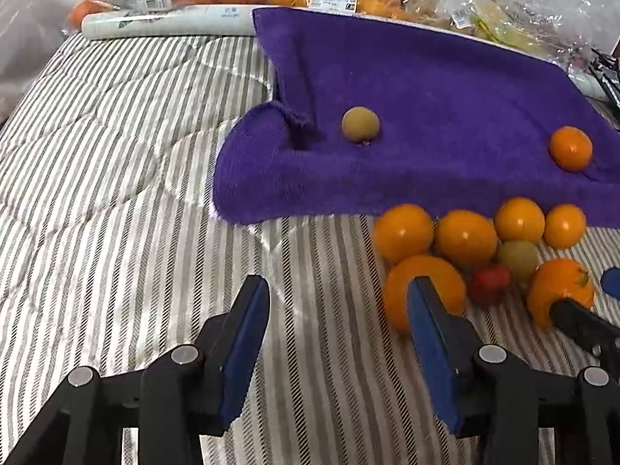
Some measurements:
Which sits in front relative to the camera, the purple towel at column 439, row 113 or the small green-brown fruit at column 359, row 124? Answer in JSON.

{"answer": "small green-brown fruit"}

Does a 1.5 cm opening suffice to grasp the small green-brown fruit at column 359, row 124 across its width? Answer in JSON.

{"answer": false}

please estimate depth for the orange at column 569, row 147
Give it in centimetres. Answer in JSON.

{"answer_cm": 26.9}

